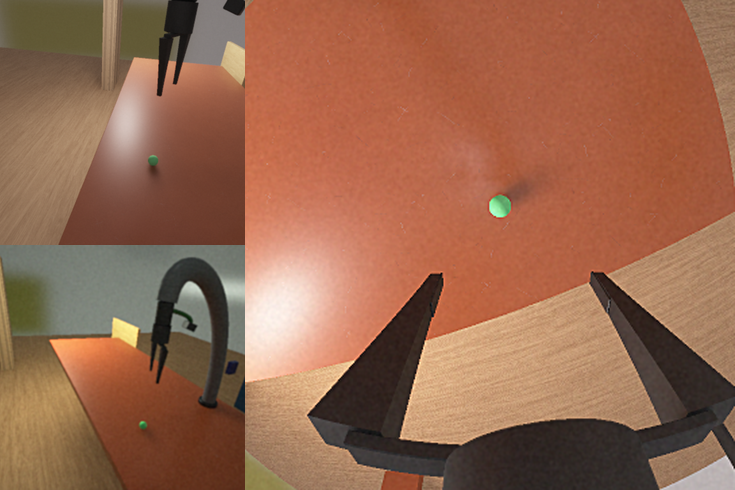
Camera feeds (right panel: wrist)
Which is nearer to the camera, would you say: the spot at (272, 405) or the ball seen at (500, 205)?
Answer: The ball seen at (500, 205)
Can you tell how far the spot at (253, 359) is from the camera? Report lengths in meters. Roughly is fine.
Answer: 0.53 m
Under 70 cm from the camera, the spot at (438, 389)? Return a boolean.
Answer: False
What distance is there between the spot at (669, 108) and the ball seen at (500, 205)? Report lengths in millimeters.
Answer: 283 mm
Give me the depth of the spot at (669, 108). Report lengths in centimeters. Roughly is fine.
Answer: 34 cm
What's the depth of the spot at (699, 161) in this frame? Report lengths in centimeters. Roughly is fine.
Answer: 37 cm
